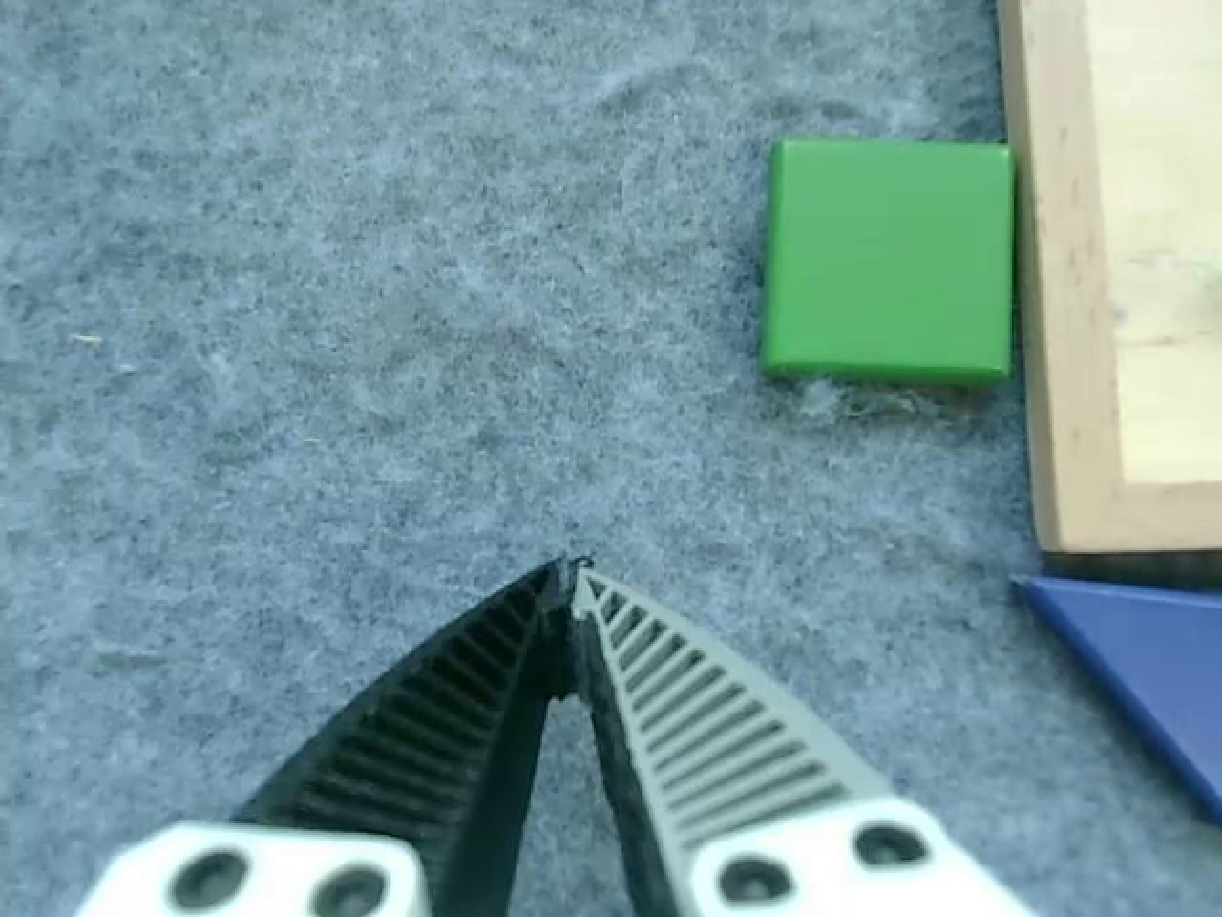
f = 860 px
**Question:** Seen from behind a backlit sign showing this photo, does the blue triangle appear to the right or left of the green square?
**Answer:** left

**Question:** If the robot grabbed the blue triangle when it meant to grab the green square, did it err to the right or left?
**Answer:** right

